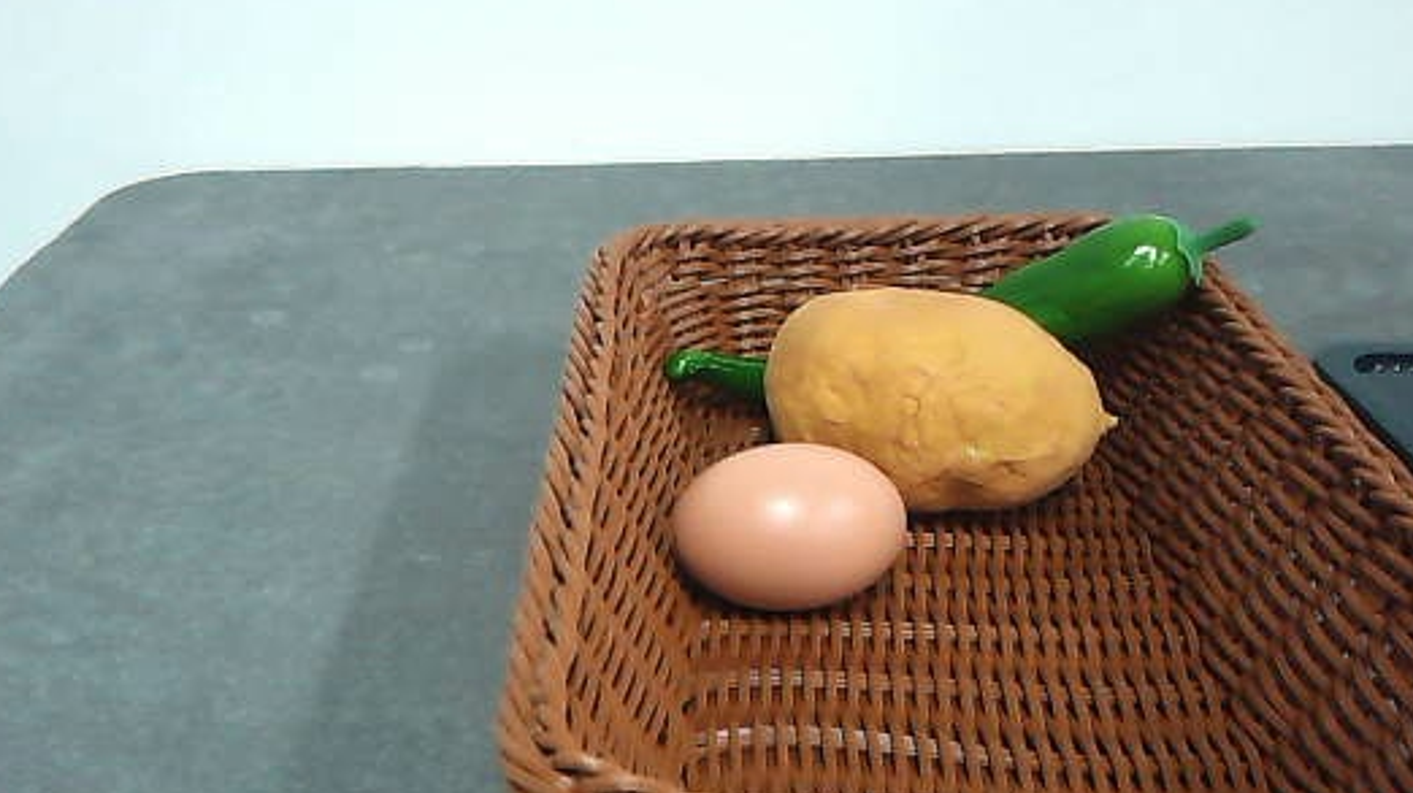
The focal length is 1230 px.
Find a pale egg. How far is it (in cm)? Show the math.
Location: (789, 523)
Endpoints: (672, 527), (905, 527)
Size in pixels = 905 − 672 = 233 px
Physical size ≈ 5.9 cm
Distance from the camera = focal length × physical size ÷ size in pixels = 1230 × 5.9 ÷ 233 = 31.1 cm
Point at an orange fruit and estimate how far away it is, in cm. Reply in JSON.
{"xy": [937, 393], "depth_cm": 32.5}
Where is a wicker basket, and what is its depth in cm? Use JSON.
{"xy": [978, 686], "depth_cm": 30.0}
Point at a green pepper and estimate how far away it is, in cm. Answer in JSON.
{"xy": [1113, 274], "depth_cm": 36.8}
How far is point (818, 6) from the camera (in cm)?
66.0
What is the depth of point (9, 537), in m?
0.386
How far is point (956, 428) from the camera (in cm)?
32.5
